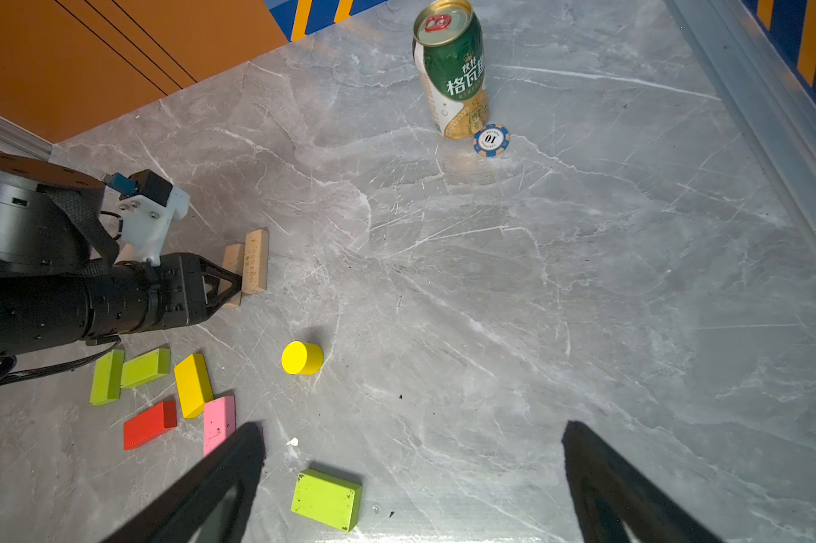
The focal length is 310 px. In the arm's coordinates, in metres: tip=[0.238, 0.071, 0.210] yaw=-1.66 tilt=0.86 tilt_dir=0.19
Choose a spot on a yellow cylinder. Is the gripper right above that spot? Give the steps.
Yellow cylinder: pixel (302, 356)
Going straight down, the gripper lands at: (477, 401)
Gap right in the image: about -0.165 m
Gap up in the image: about 0.038 m
Image right, in the arm's axes = (cos(yaw), sin(yaw)) = (cos(-1.66), sin(-1.66)) = (-0.089, -0.996)
Image up, in the arm's axes = (-sin(yaw), cos(yaw)) = (0.996, -0.089)
Move = gap right * image right + gap up * image up = -0.165 * (-0.089, -0.996) + 0.038 * (0.996, -0.089) = (0.053, 0.161) m
Goal = tip + move = (0.238, 0.071) + (0.053, 0.161) = (0.291, 0.232) m
Distance to move = sqrt(0.053^2 + 0.161^2) = 0.169 m
Lined up (within 0.02 m)? 0.169 >= 0.02, so no
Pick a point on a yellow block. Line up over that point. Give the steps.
Yellow block: pixel (190, 372)
Going straight down, the gripper lands at: (477, 401)
Gap right in the image: about -0.329 m
Gap up in the image: about 0.026 m
Image right, in the arm's axes = (cos(yaw), sin(yaw)) = (cos(-1.66), sin(-1.66)) = (-0.089, -0.996)
Image up, in the arm's axes = (-sin(yaw), cos(yaw)) = (0.996, -0.089)
Move = gap right * image right + gap up * image up = -0.329 * (-0.089, -0.996) + 0.026 * (0.996, -0.089) = (0.055, 0.325) m
Goal = tip + move = (0.238, 0.071) + (0.055, 0.325) = (0.293, 0.396) m
Distance to move = sqrt(0.055^2 + 0.325^2) = 0.330 m
Lined up before moving (within 0.02 m)? 0.330 >= 0.02, so no
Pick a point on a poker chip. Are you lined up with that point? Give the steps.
Poker chip: pixel (492, 138)
Going straight down, the gripper lands at: (477, 401)
Gap right in the image: about 0.037 m
Gap up in the image: about 0.260 m
Image right, in the arm's axes = (cos(yaw), sin(yaw)) = (cos(-1.66), sin(-1.66)) = (-0.089, -0.996)
Image up, in the arm's axes = (-sin(yaw), cos(yaw)) = (0.996, -0.089)
Move = gap right * image right + gap up * image up = 0.037 * (-0.089, -0.996) + 0.260 * (0.996, -0.089) = (0.256, -0.060) m
Goal = tip + move = (0.238, 0.071) + (0.256, -0.060) = (0.494, 0.011) m
Distance to move = sqrt(0.256^2 + (-0.060)^2) = 0.263 m
Lined up (within 0.02 m)? 0.263 >= 0.02, so no
